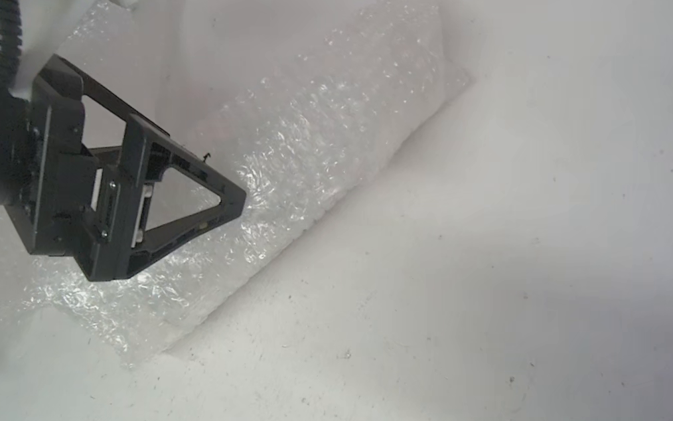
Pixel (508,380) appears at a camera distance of 23.8 centimeters.
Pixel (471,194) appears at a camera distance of 28.5 centimeters.
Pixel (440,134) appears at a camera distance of 30.6 centimeters.
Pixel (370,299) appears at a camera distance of 27.3 centimeters.
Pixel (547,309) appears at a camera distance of 24.9 centimeters.
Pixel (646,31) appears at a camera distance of 30.3 centimeters.
